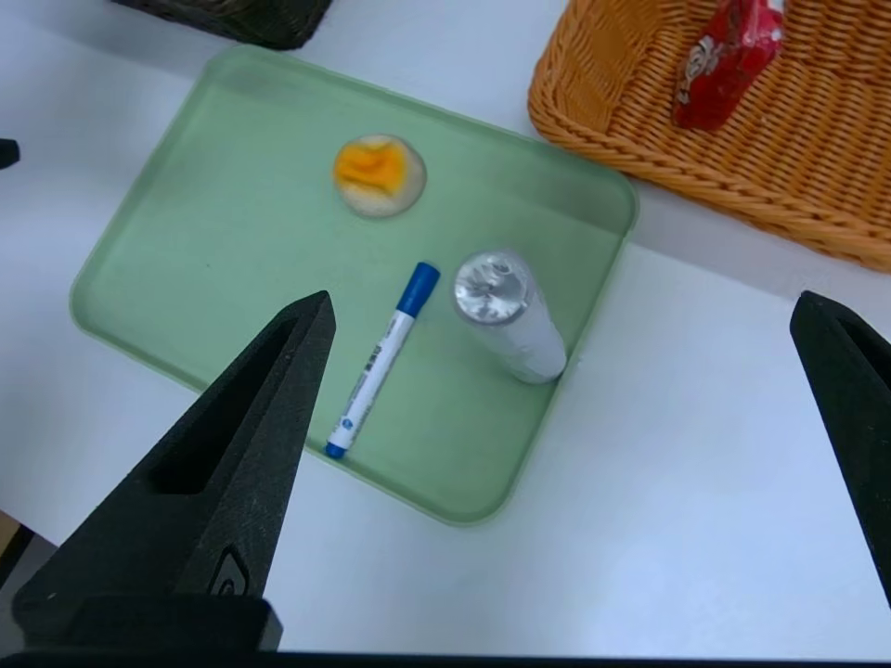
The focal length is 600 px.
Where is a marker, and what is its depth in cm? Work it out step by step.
Position in the image: (423, 281)
Edges: (332, 458), (431, 265)
Apparent size = √((431 − 332)² + (458 − 265)²) = 217 px
Real size ≈ 14.7 cm
Distance = focal length × real size / apparent size = 600 × 14.7 / 217 = 40.6 cm
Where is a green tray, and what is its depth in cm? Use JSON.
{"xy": [233, 237], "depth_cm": 46.8}
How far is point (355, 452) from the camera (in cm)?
41.2
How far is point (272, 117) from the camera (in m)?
0.492
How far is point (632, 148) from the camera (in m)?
0.343
